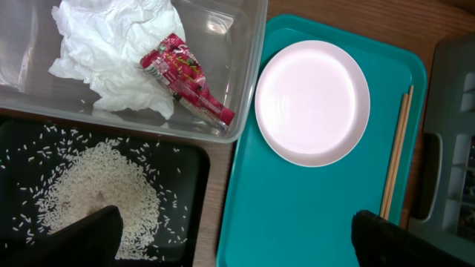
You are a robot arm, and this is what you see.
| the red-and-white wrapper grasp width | 4.5 cm |
